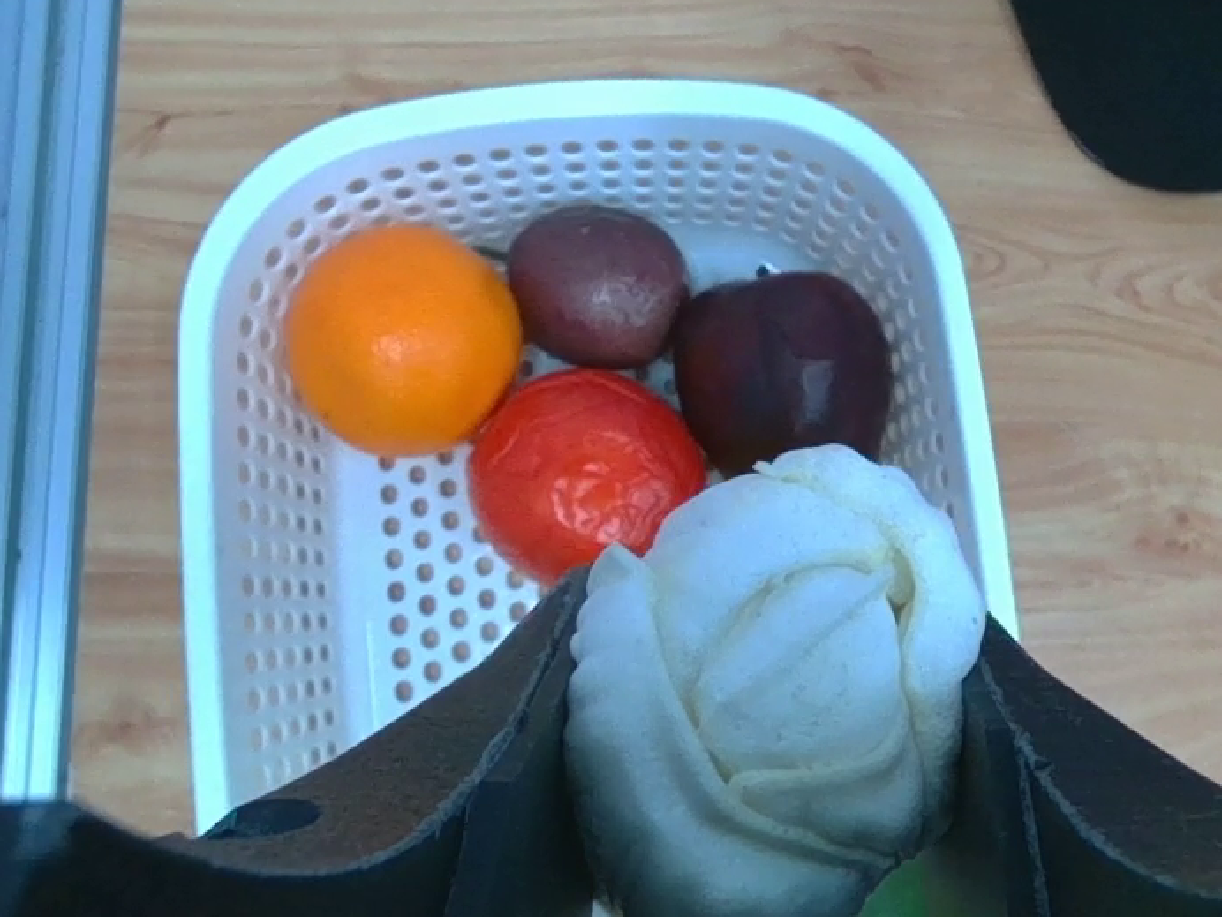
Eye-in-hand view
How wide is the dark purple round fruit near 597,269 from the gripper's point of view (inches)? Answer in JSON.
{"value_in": 2.4}
